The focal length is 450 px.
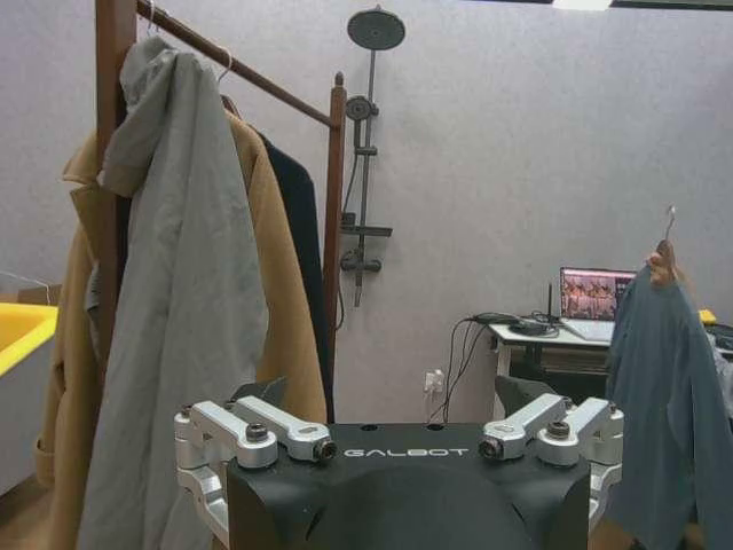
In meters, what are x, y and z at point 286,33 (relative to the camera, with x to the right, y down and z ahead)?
(-0.396, -1.180, 2.129)

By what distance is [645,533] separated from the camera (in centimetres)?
116.9

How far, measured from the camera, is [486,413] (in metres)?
2.220

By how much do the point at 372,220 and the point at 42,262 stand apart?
1702mm

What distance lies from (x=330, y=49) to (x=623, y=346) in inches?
70.42

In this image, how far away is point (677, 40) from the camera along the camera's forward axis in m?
2.068

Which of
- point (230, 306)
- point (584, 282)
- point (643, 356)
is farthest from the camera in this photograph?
point (584, 282)

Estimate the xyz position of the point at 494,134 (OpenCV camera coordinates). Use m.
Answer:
(0.591, -0.699, 2.139)

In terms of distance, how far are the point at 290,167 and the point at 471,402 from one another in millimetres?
1781

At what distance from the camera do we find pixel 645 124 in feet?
6.924

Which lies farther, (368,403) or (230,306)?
(368,403)

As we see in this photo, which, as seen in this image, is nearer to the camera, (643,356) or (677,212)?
(643,356)

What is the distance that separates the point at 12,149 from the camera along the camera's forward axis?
7.321 feet

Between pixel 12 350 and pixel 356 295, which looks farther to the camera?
pixel 356 295

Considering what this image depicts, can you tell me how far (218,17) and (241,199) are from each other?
2.081m

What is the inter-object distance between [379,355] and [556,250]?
1.005 meters

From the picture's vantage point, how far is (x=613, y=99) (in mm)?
2104

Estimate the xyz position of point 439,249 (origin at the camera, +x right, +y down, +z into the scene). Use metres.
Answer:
(0.338, -0.157, 2.201)

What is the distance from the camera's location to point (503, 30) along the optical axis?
2.092 meters

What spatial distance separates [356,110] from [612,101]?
1211 millimetres

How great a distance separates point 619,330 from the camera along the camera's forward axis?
1366 millimetres

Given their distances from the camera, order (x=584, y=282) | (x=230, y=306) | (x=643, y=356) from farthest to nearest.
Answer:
(x=584, y=282) → (x=643, y=356) → (x=230, y=306)

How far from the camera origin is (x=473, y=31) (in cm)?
209.8
